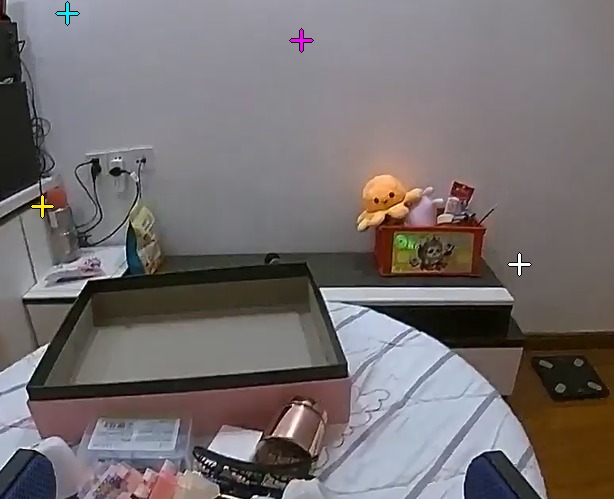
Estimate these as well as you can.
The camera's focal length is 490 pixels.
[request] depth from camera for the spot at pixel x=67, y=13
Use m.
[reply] 1.4 metres
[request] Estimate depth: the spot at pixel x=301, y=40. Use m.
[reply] 1.5 metres
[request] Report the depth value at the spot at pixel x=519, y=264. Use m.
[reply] 1.7 metres
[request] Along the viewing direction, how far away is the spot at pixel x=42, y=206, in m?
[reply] 1.5 metres
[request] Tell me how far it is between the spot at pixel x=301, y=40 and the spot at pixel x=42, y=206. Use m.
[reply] 1.0 metres
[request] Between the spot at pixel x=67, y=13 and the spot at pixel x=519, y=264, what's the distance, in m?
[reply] 1.8 metres
